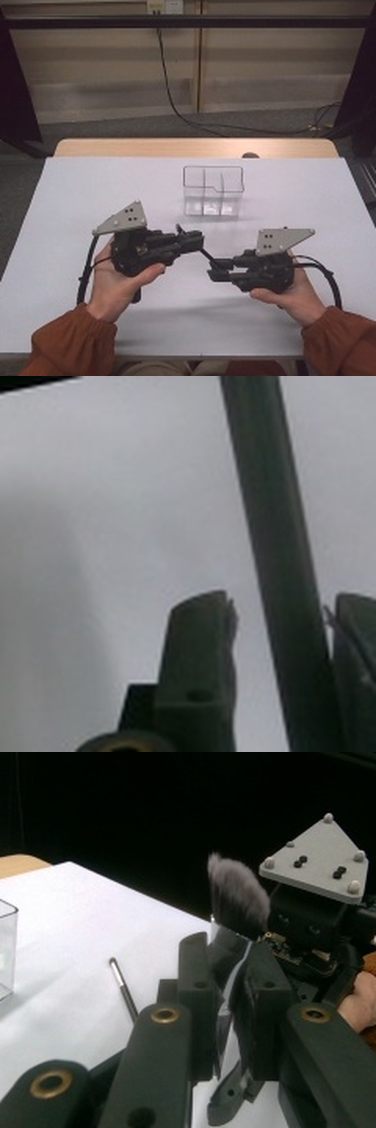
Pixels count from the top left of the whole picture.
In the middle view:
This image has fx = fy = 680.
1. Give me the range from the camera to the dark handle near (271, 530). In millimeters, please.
88 millimeters
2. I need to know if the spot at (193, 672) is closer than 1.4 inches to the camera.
no
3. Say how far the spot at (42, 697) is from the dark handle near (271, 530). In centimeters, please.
17.2 centimeters
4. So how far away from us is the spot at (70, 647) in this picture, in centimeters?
25.8 centimeters
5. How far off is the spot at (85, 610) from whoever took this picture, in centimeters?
27.5 centimeters
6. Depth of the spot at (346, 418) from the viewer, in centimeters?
37.7 centimeters
